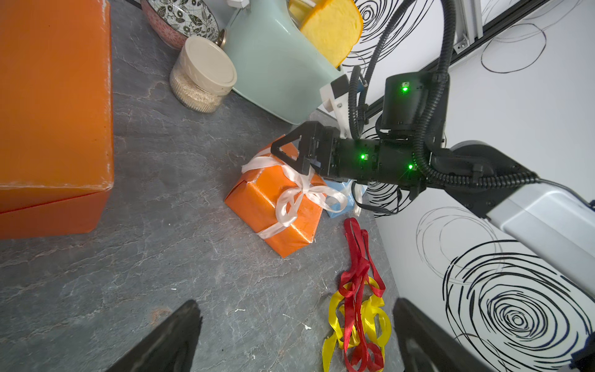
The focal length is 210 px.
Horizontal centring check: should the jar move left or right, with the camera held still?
right
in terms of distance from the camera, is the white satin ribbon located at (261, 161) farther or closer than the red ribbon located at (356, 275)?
closer
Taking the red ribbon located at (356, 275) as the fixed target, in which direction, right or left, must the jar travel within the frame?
right
